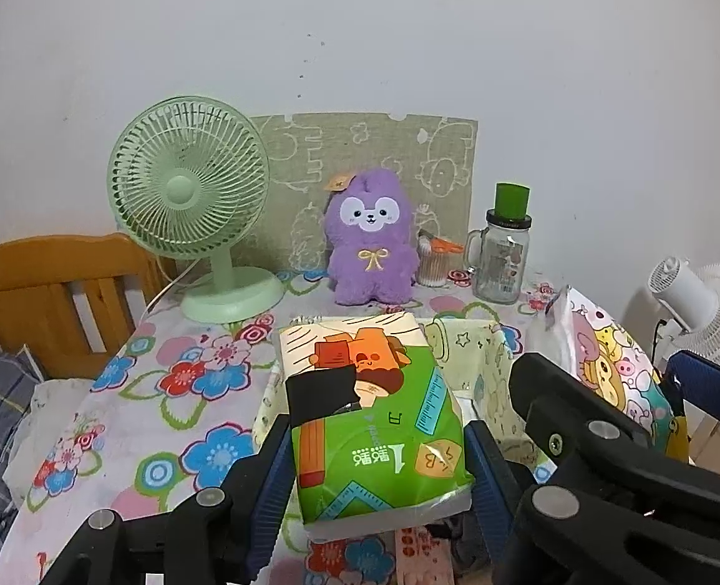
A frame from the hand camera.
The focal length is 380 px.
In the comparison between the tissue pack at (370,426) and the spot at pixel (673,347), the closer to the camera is the tissue pack at (370,426).
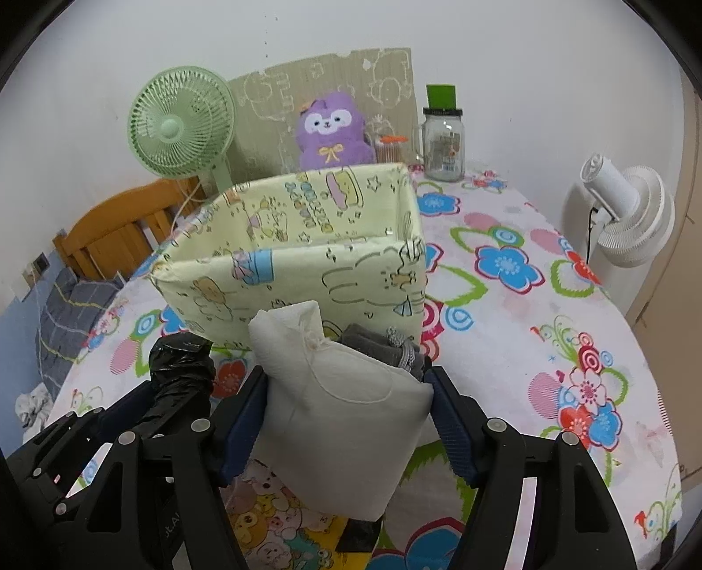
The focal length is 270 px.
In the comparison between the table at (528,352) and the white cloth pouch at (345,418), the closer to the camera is the white cloth pouch.
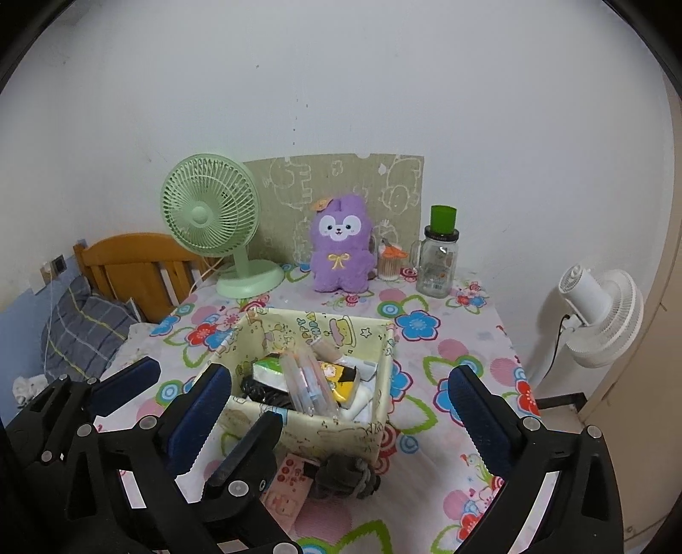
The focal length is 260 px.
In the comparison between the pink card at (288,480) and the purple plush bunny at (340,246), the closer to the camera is the pink card.
